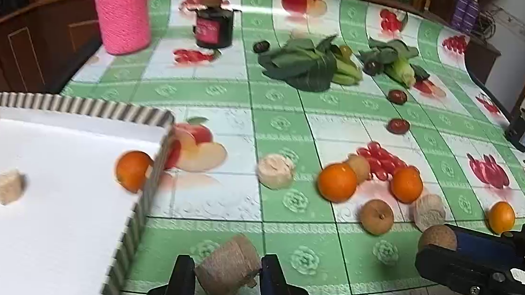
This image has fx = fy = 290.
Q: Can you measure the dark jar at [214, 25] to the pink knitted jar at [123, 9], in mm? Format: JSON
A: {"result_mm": 134}
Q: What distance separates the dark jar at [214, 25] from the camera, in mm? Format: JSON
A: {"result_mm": 374}
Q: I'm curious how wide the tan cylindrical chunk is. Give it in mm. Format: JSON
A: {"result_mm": 26}
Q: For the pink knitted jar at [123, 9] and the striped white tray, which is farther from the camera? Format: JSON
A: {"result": "pink knitted jar"}
